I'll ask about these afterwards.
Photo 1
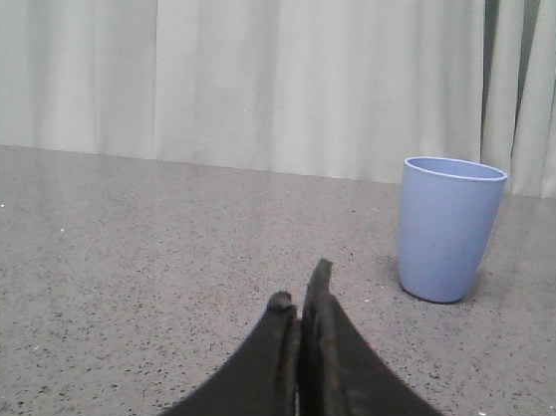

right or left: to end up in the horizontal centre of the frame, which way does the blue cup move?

left

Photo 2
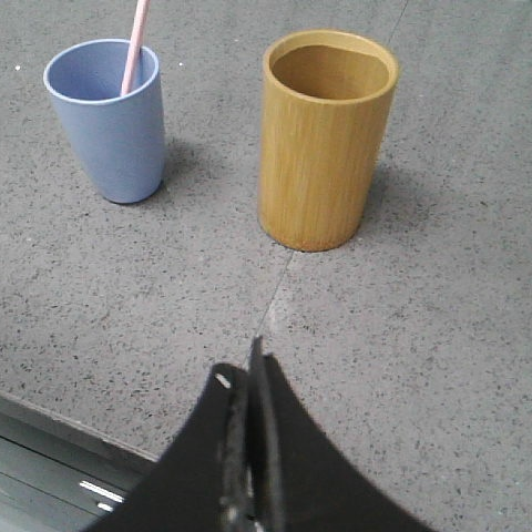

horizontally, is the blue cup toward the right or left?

left

